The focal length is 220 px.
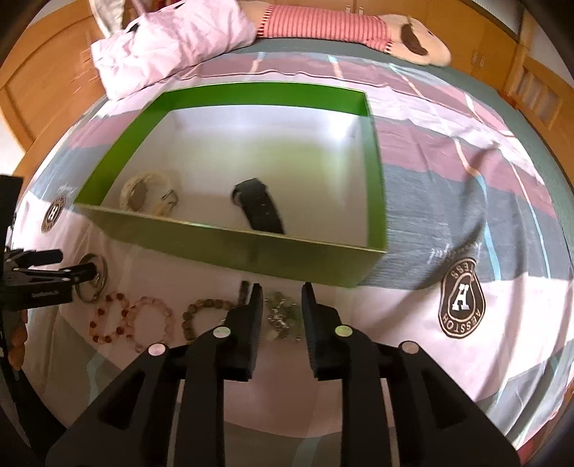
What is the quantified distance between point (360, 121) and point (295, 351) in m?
0.25

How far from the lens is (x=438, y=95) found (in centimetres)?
38.0

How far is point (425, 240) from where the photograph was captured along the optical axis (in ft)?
0.63

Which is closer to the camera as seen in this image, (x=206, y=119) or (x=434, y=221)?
(x=434, y=221)

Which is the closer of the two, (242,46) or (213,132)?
(213,132)

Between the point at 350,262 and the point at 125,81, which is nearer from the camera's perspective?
the point at 350,262

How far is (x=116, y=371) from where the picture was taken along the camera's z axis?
0.13m

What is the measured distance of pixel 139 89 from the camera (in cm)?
42.5

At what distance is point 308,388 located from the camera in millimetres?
135

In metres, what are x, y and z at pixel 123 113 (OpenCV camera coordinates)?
(-0.384, -0.289, 0.369)

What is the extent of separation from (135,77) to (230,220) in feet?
1.93

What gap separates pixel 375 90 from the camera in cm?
35.4

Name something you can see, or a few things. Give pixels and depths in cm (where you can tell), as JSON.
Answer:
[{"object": "green box", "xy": [229, 248], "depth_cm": 14.4}, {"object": "brown bead bracelet", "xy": [201, 313]}, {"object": "black watch", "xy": [259, 210], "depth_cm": 15.2}, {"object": "crumpled pink pillow", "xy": [168, 39]}, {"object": "bedspread", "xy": [448, 229], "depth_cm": 19.5}, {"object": "striped plush toy", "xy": [351, 28]}]

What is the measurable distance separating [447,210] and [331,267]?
0.597 ft

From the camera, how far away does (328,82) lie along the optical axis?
36.6 centimetres

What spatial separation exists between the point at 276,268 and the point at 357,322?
78 millimetres

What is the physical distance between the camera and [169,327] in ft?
0.52

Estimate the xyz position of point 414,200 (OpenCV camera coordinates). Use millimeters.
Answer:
(147, -38, 215)
